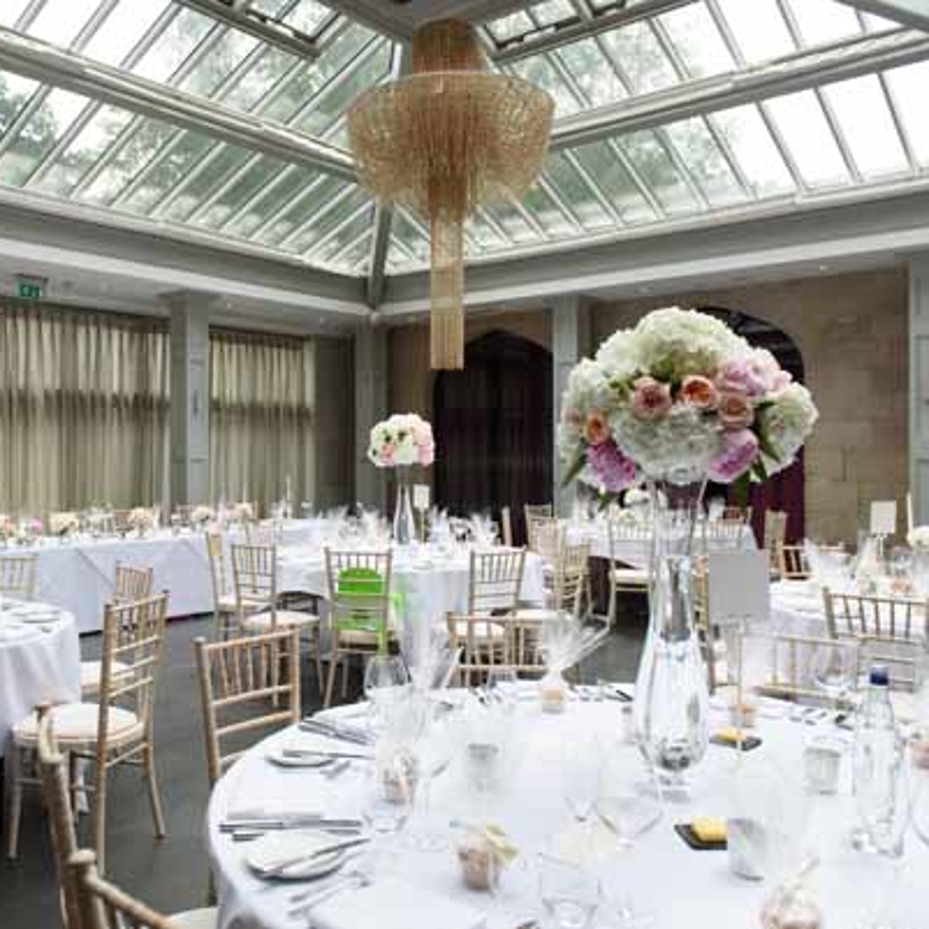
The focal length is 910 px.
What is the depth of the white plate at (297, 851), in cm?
180.3
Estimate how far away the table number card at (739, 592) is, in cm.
232.2
